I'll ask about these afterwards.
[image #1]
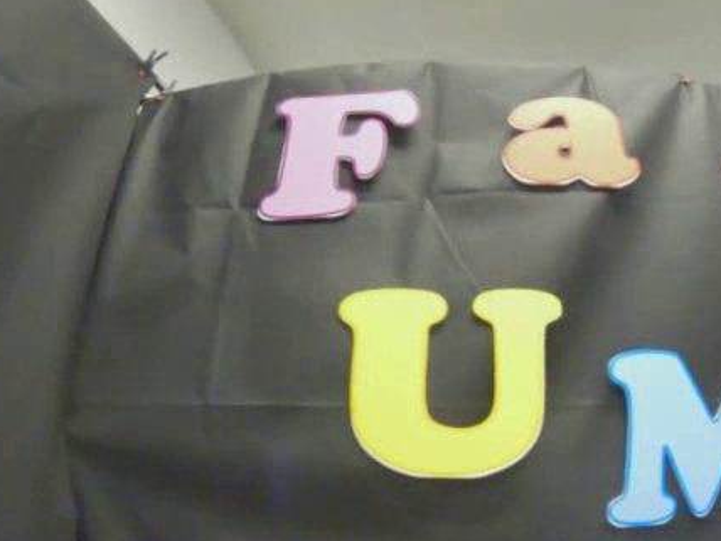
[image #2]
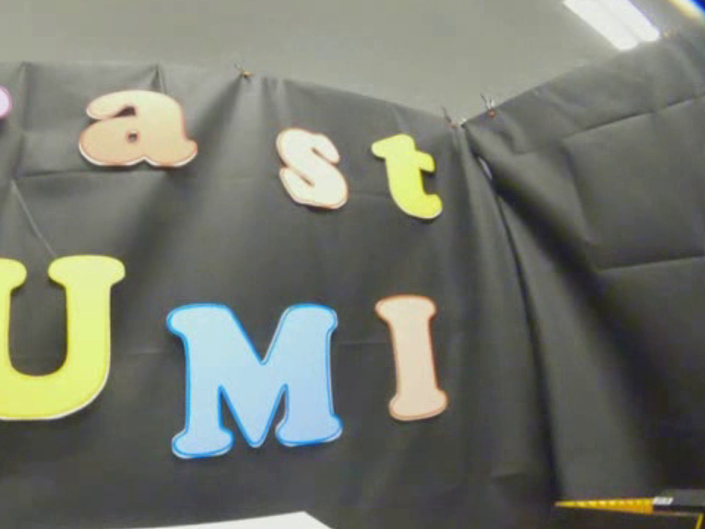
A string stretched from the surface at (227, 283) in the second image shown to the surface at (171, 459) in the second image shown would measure 15.8 inches.
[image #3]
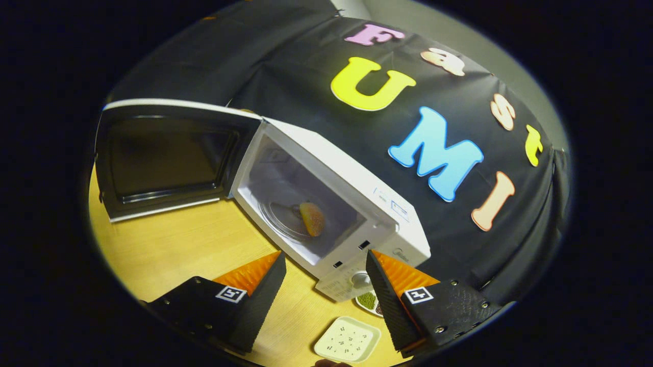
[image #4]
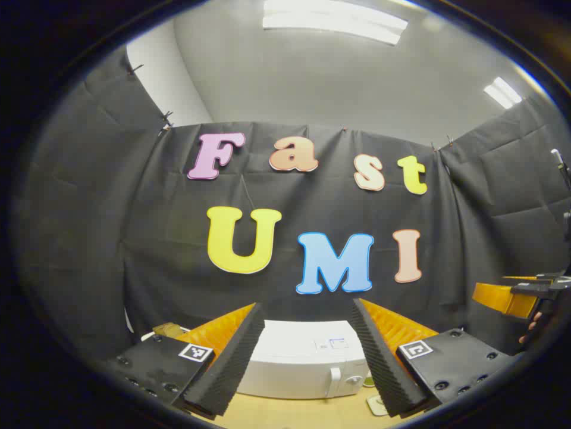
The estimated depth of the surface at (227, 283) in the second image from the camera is 35.8 inches.
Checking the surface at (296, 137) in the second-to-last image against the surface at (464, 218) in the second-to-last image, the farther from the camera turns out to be the surface at (464, 218) in the second-to-last image.
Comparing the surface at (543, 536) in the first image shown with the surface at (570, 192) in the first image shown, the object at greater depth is the surface at (570, 192) in the first image shown.
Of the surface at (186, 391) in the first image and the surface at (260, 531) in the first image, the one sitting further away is the surface at (186, 391) in the first image.
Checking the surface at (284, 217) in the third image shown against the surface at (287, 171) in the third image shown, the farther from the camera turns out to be the surface at (287, 171) in the third image shown.
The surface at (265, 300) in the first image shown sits 36.3 inches from the camera.
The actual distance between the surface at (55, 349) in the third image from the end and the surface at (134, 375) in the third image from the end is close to 6.1 inches.
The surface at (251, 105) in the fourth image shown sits 83.5 inches from the camera.
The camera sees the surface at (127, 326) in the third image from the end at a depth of 30.6 inches.
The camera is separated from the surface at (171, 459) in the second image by 28.6 inches.
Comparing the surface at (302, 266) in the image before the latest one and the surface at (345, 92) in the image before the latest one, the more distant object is the surface at (345, 92) in the image before the latest one.
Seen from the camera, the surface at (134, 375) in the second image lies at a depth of 29.3 inches.
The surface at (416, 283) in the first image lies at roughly 35.2 inches from the camera.
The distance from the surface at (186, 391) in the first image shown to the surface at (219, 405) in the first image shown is 2.8 inches.
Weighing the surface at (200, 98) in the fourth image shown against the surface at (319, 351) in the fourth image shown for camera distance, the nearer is the surface at (319, 351) in the fourth image shown.
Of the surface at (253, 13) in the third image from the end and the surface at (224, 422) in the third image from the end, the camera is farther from the surface at (253, 13) in the third image from the end.
